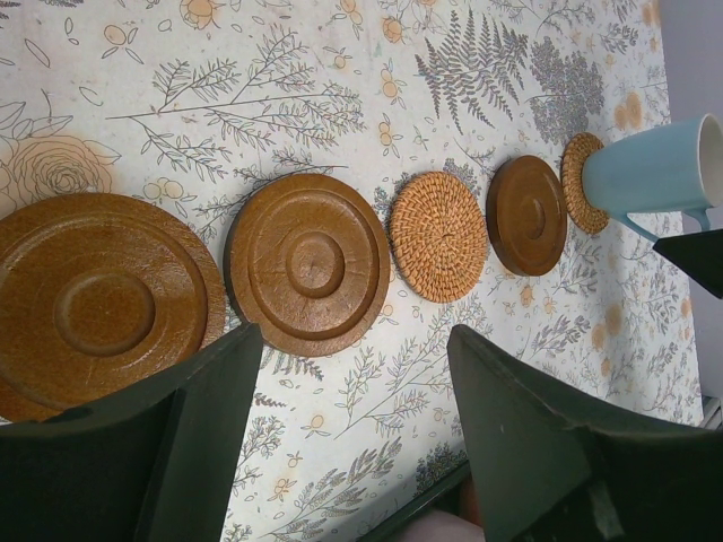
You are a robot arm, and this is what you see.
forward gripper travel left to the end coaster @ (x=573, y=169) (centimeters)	28.6
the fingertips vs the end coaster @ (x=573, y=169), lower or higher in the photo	lower
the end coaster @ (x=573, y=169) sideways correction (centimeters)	right by 21.7
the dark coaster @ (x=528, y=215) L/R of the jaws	right
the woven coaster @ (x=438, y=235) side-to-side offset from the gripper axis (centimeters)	right by 6.0
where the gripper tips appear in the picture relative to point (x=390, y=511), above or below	above
